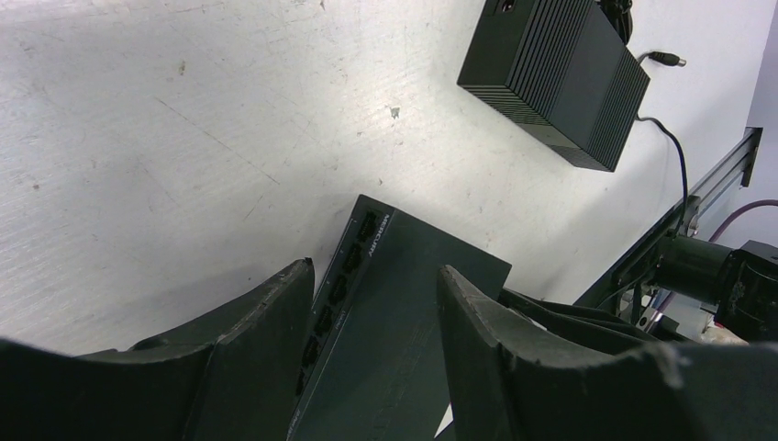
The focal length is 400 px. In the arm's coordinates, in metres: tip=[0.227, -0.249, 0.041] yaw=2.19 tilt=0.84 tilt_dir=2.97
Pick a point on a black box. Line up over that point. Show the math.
Black box: pixel (552, 69)
Where the gripper would land: (351, 257)
Offset right in the image ≈ 0.110 m
Offset up in the image ≈ 0.075 m
Image right, in the arm's axes = (cos(yaw), sin(yaw)) = (cos(2.19), sin(2.19)) = (-0.580, 0.814)
Image up, in the arm's axes = (-sin(yaw), cos(yaw)) = (-0.814, -0.580)
Move = offset right · image right + offset up · image up = 0.110 · (-0.580, 0.814) + 0.075 · (-0.814, -0.580) = (-0.125, 0.046) m
Target = tip + move = (0.227, -0.249) + (-0.125, 0.046) = (0.102, -0.203) m
Length of the move = √((-0.125)² + 0.046²) = 0.133 m
Lined up before moving (within 0.02 m)? 0.133 ≥ 0.02, so no
